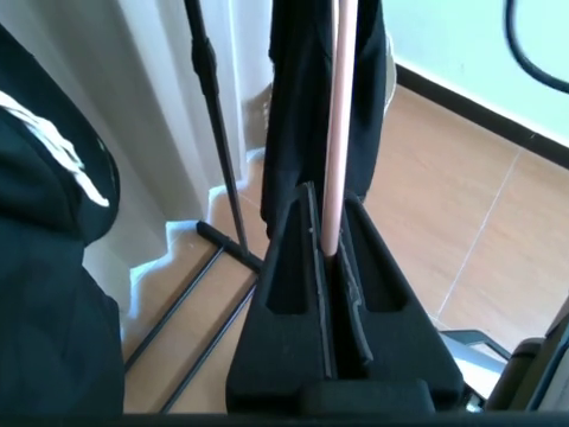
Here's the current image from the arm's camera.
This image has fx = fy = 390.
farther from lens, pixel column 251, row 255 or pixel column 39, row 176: Pixel column 251, row 255.
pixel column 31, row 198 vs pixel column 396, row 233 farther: Pixel column 396, row 233.
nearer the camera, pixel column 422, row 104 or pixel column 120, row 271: Pixel column 120, row 271.
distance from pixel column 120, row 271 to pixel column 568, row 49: 1524 millimeters.
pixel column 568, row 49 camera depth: 1166 millimeters.
